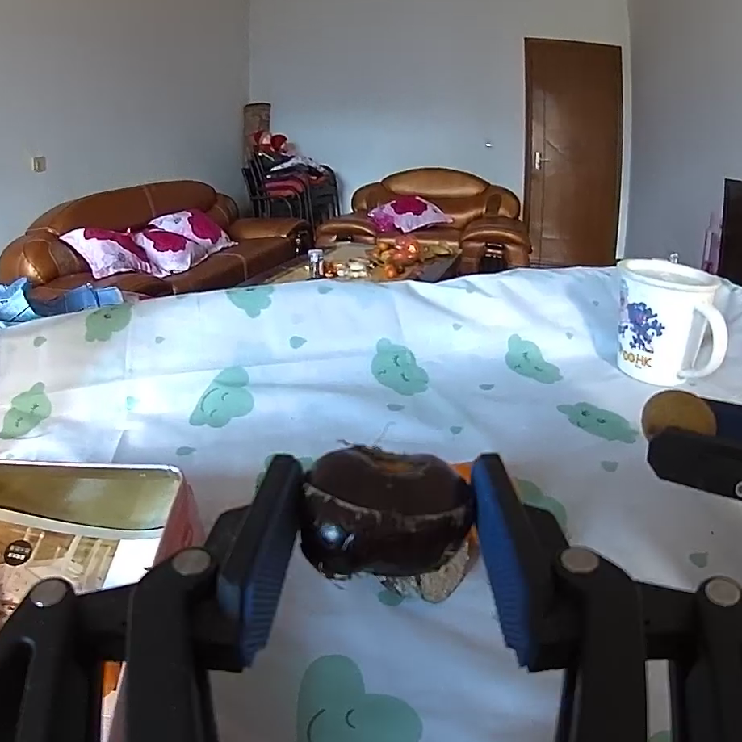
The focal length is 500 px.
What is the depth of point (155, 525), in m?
0.221
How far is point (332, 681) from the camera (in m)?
0.155
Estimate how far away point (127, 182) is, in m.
2.928
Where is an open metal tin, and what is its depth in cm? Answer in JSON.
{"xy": [76, 477], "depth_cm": 20.6}
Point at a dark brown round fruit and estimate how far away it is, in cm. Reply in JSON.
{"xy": [388, 521], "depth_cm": 9.6}
